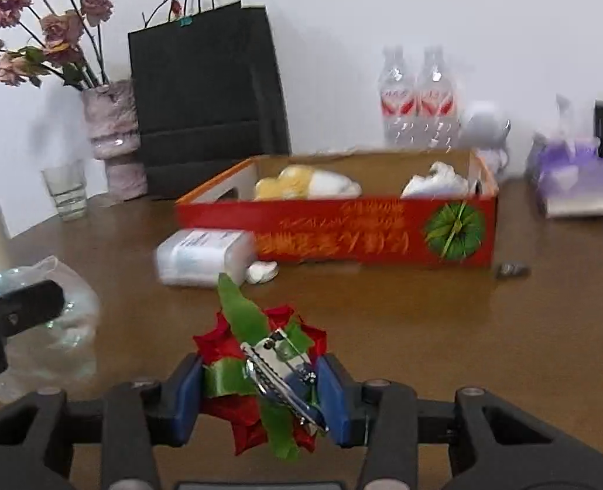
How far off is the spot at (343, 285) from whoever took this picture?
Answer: It's about 15.7 in away.
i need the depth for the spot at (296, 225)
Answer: Its depth is about 17.0 in.
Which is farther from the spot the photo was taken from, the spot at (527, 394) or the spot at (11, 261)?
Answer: The spot at (11, 261) sits farther back.
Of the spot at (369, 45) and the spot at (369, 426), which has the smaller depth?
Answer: The spot at (369, 426).
